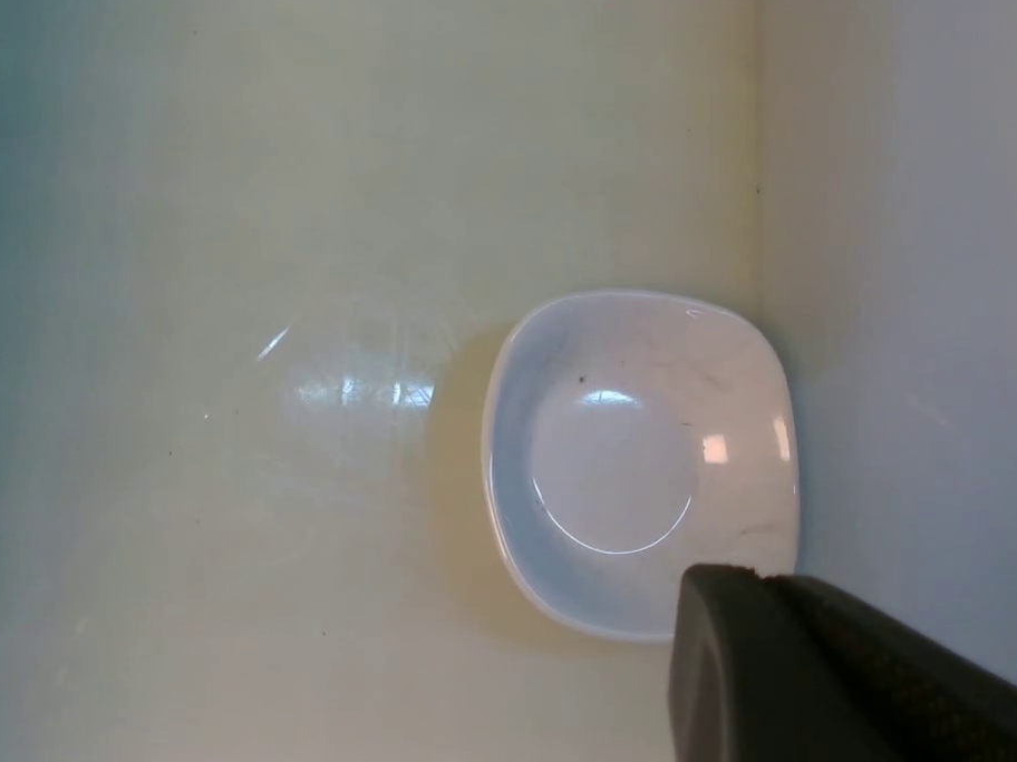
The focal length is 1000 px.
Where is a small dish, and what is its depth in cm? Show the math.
Location: (637, 420)
Edges: (640, 291), (640, 641)
Apparent size = 641 - 291 = 350 px
True size ≈ 13.3 cm
Distance from the camera = focal length * true size / apparent size = 1000 * 13.3 / 350 = 38.0 cm
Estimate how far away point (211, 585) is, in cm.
34.0
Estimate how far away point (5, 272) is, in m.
0.335
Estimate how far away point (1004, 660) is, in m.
0.300
